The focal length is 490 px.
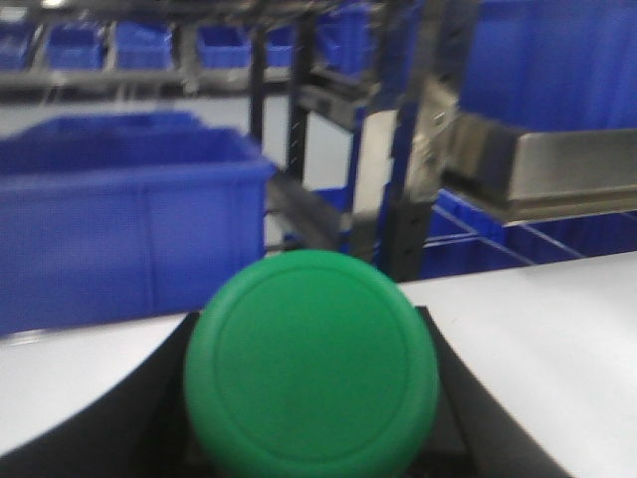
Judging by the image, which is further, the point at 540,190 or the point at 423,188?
the point at 423,188

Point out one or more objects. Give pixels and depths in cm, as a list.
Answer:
- green dome cap [312, 366]: 7.7 cm

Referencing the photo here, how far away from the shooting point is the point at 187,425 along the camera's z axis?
0.090 meters

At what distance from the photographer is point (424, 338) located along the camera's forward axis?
0.270 feet

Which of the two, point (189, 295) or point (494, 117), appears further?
point (494, 117)

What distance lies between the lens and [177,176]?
0.524 metres

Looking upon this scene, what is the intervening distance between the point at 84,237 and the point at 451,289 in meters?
0.415

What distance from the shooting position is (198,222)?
55.6 centimetres

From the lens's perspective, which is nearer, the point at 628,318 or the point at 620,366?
the point at 620,366

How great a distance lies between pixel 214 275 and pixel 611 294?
1.537 ft

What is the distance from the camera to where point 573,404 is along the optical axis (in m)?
0.438

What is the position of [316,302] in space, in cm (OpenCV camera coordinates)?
(0.2, 1.4, 8.4)

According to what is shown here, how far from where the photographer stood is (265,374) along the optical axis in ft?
0.252

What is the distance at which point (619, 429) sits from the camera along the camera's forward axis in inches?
16.32

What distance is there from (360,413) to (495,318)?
1.677 feet

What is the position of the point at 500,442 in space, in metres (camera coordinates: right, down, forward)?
(0.029, 0.034, 0.074)

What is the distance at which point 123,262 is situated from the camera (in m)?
0.548

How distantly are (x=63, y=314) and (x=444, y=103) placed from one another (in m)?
0.509
